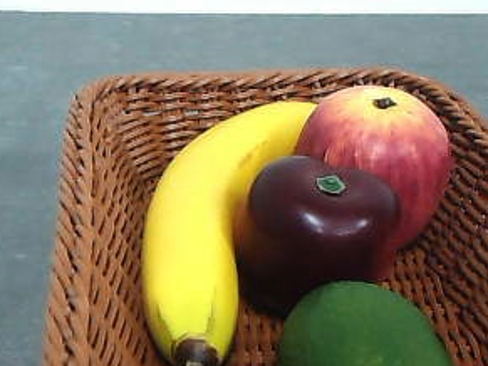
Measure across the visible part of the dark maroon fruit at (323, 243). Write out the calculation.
Actual span: about 6.0 cm
Edge pixels: (237, 220), (390, 262)
Span in the image = sqrt((390 - 237)^2 + (262 - 220)^2) = 159 px
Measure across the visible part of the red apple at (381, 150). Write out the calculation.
Actual span: about 6.9 cm
Edge pixels: (330, 94), (436, 209)
Span in the image = sqrt((436 - 330)^2 + (209 - 94)^2) = 156 px
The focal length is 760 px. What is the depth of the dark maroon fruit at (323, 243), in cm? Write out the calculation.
Distance = focal length * actual span / span in the image = 760 * 6.0 / 159 = 28.7 cm
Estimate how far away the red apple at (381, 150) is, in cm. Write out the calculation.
Distance = focal length * actual span / span in the image = 760 * 6.9 / 156 = 33.6 cm
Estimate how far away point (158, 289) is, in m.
0.268
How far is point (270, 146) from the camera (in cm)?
35.7
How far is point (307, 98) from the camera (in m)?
0.401
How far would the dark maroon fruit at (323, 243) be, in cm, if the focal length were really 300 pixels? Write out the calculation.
Distance = focal length * actual span / span in the image = 300 * 6.0 / 159 = 11.3 cm
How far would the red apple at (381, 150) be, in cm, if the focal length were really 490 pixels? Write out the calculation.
Distance = focal length * actual span / span in the image = 490 * 6.9 / 156 = 21.7 cm
